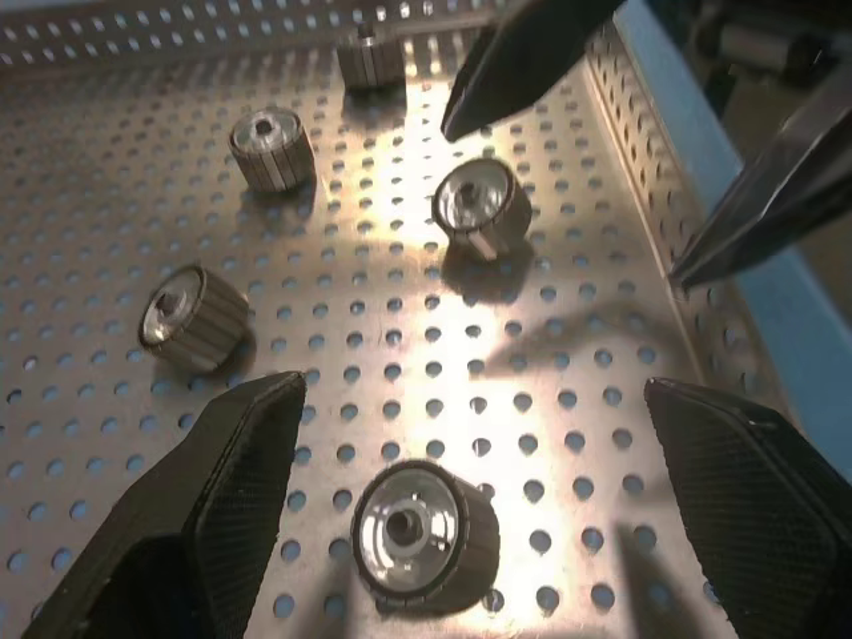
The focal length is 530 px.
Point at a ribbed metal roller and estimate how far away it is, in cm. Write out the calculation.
Pixel: (193, 325)
Edges: (151, 296), (236, 344)
Span in pixels = √((236 - 151)² + (344 - 296)²) = 98 px
True span ≈ 3.6 cm
Distance from the camera = focal length × true span / span in pixels = 530 × 3.6 / 98 = 19.5 cm
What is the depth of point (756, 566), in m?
0.07
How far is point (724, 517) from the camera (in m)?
0.08
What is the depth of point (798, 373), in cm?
16.3
